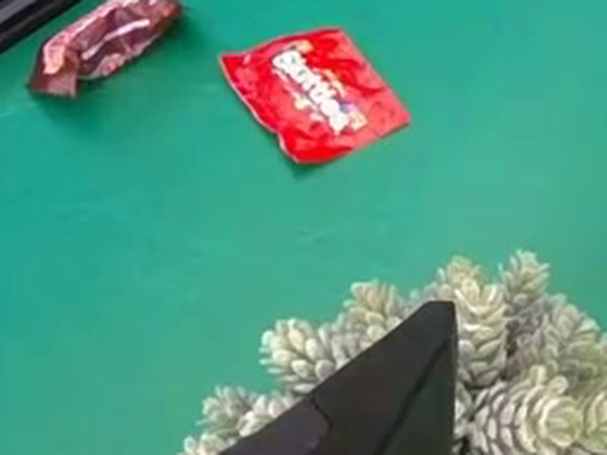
In this image, the spot at pixel (577, 93) is behind the grey-green spiky plant ball at pixel (527, 396) by roughly 9 inches.
Of the spot at pixel (283, 342) and the spot at pixel (252, 238), the one in front from the camera's view is the spot at pixel (283, 342).
The vector from the spot at pixel (283, 342) to the grey-green spiky plant ball at pixel (527, 396) has a length of 3 inches.
A straight line from the spot at pixel (577, 93) to the spot at pixel (404, 340) would be 15 inches long.
The camera's distance to the spot at pixel (150, 302) is greater than its distance to the spot at pixel (404, 340) by 11 inches.
Seen from the camera, the spot at pixel (468, 48) lies at a depth of 18 inches.
The spot at pixel (67, 24) is at a depth of 18 inches.
